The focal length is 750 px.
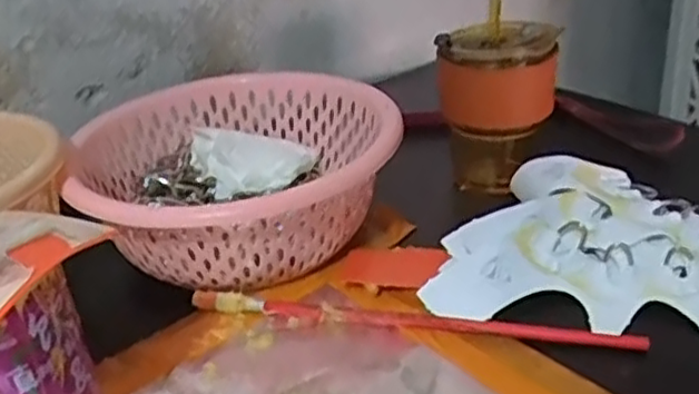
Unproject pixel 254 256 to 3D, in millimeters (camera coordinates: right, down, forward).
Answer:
(-58, 36, 452)

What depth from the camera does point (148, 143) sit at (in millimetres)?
575

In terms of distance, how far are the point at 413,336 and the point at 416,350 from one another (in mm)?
16

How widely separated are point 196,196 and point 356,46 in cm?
27.8

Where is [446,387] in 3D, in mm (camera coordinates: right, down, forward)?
(52, 101, 395)

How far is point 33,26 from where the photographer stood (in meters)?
0.58

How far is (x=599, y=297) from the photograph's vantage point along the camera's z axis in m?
0.45

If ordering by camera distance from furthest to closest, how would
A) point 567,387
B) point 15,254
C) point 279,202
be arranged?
point 279,202 → point 567,387 → point 15,254

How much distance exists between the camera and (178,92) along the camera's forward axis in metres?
0.58

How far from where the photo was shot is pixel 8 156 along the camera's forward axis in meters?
0.51

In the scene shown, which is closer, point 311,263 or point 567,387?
point 567,387

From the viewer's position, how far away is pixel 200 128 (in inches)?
23.31

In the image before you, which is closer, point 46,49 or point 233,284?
point 233,284

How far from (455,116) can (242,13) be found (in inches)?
9.65

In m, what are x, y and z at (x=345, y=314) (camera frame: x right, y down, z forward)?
(-0.002, 0.070, 0.443)

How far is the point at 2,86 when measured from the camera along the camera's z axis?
0.57 m

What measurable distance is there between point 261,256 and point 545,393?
18.1 centimetres

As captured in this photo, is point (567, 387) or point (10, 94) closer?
point (567, 387)

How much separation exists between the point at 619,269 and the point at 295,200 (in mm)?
202

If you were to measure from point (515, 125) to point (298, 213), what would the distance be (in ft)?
0.59

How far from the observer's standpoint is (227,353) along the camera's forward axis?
0.43m

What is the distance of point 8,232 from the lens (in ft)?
1.04

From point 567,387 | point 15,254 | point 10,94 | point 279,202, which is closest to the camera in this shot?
point 15,254
